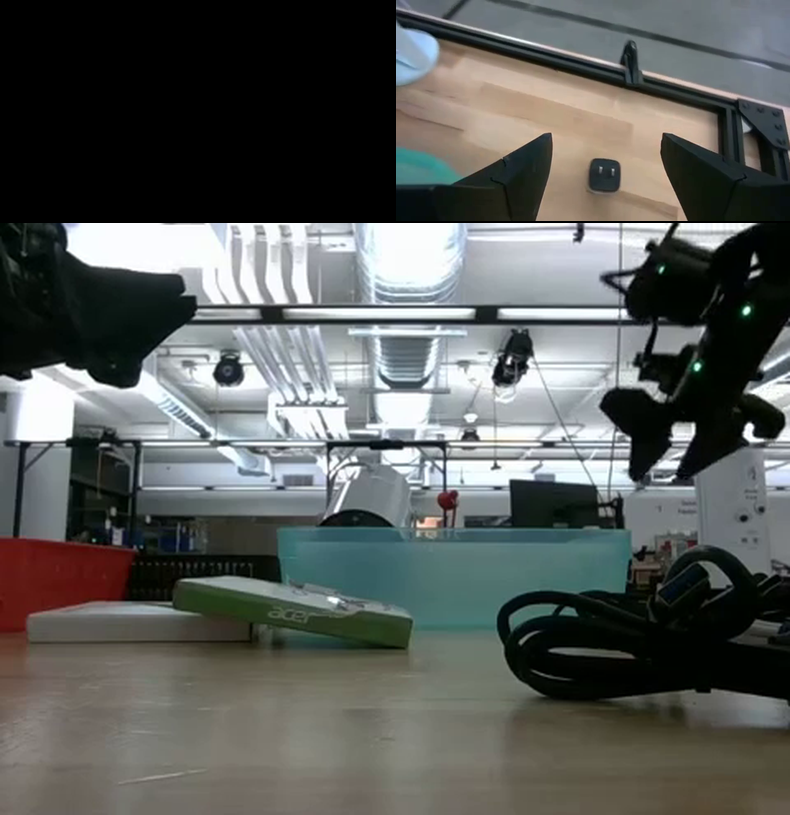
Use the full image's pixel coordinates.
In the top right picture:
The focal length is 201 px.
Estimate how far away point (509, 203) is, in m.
0.061
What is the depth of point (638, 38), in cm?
129.1
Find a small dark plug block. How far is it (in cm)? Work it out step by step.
Position in the image: (605, 175)
Edge pixels: (603, 192), (605, 159)
Span in pixels = √((605 − 603)² + (192 − 159)²) = 33 px
True span ≈ 3.2 cm
Distance from the camera = focal length × true span ÷ span in pixels = 201 × 3.2 ÷ 33 = 19.5 cm
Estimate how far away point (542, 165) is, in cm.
8.8
